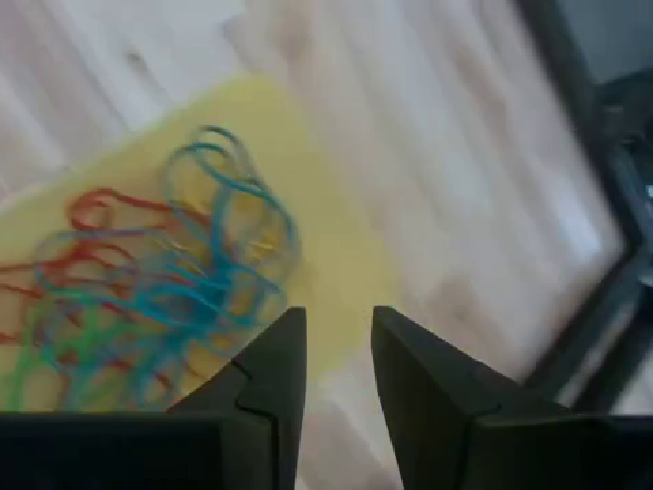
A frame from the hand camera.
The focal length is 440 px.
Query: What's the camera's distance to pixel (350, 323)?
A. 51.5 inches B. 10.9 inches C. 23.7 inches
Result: B. 10.9 inches
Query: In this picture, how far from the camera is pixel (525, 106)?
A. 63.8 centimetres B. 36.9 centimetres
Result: B. 36.9 centimetres
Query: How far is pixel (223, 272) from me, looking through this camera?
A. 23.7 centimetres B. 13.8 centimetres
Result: A. 23.7 centimetres
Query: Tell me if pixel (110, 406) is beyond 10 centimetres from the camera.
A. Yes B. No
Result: A. Yes
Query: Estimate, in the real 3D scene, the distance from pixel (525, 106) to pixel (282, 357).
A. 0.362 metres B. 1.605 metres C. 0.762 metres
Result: A. 0.362 metres
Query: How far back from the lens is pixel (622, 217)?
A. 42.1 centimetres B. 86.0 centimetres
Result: A. 42.1 centimetres
